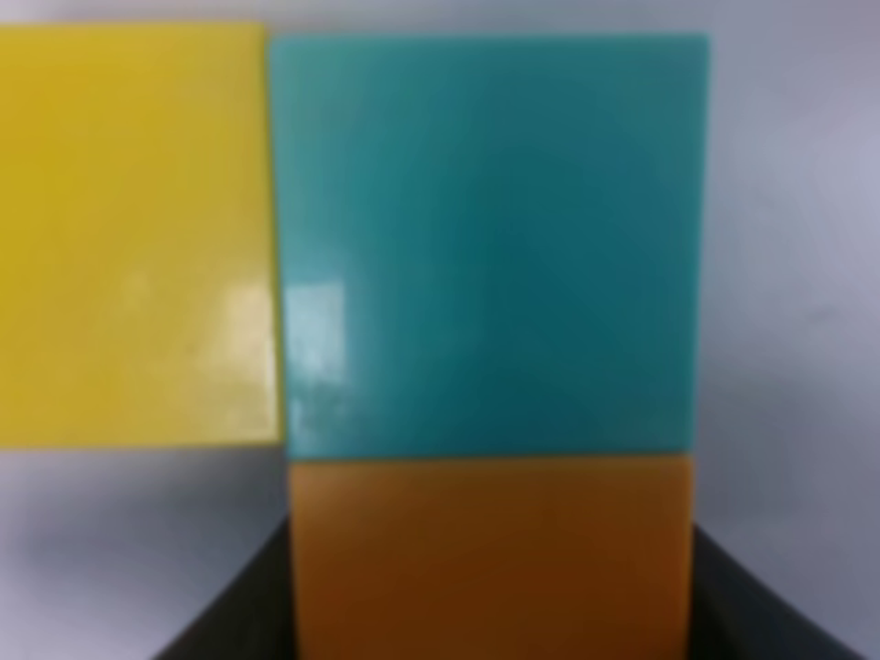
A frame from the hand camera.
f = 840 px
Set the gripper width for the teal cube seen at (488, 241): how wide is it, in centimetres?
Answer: 4.4
